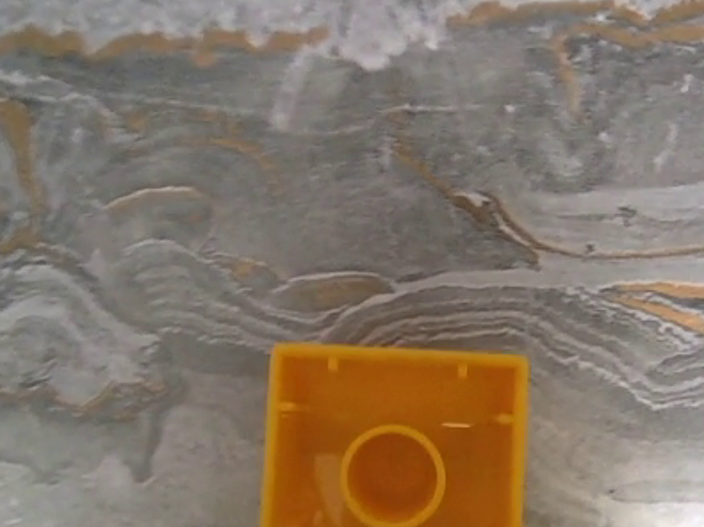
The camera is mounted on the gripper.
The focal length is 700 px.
Question: Is the camera more than 200 millimetres away from pixel [384, 29]?
Answer: no

Question: Estimate the camera's range to pixel [314, 164]. Use millimetres.
Answer: 102 millimetres

Question: Depth reading at pixel [672, 98] (millimetres)?
Answer: 96 millimetres

Question: What's the z-distance of pixel [289, 405] from the camera (millimetres)?
Answer: 86 millimetres

Question: Is pixel [243, 383] more distant from the camera than 43 millimetres?
Answer: yes

Question: Depth to pixel [674, 260], please. Use millimetres.
Answer: 97 millimetres

Question: Find the depth of pixel [198, 332]. Use millimetres.
Answer: 106 millimetres

